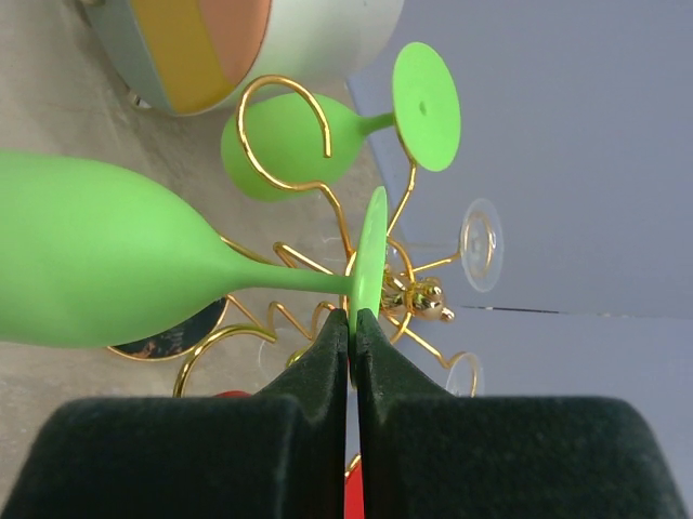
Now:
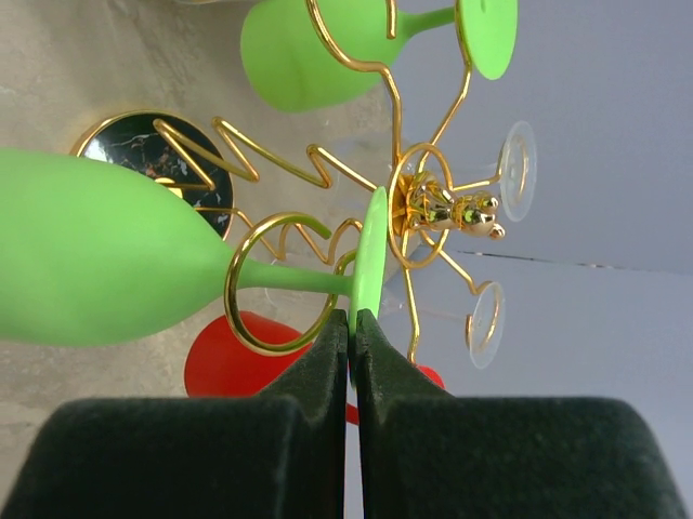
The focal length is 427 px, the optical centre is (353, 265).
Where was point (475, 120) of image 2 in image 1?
[462, 182]
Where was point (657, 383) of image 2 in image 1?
[670, 437]
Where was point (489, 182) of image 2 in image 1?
[451, 259]
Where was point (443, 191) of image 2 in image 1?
[394, 280]
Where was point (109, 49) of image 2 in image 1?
[112, 156]
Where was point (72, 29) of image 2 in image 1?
[80, 145]
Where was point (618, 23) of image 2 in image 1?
[581, 89]
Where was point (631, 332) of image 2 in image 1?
[639, 383]
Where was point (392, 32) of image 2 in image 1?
[328, 152]
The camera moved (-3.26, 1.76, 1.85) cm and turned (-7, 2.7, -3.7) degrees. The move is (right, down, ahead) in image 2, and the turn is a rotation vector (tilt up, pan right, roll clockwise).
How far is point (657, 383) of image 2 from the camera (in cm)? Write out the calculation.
Same point in image 1: (670, 437)
Lens distortion: small
With the camera's turn undone = (670, 437) rotated by (7, -2.7, 3.7) degrees = (618, 392)
Shift in x = 618 - 657 = -39 px
Pixels from centre = 618 - 353 = 265 px
Depth = (focal length · move right - pixels from centre · move ahead) / shift = (427 · (-3.26) - 265 · 1.85) / (-39) = (-1392.02 - 490.25) / (-39) = -1882.27 / (-39) = 48.3 cm
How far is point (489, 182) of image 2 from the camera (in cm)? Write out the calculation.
Same point in image 1: (451, 259)
Lens distortion: small
With the camera's turn undone = (451, 259) rotated by (7, -2.7, 3.7) degrees = (433, 213)
Shift in x = 433 - 489 = -56 px
Pixels from centre = 433 - 353 = 80 px
Depth = (focal length · move right - pixels from centre · move ahead) / shift = (427 · (-3.26) - 80 · 1.85) / (-56) = (-1392.02 - 148) / (-56) = -1540.02 / (-56) = 27.5 cm
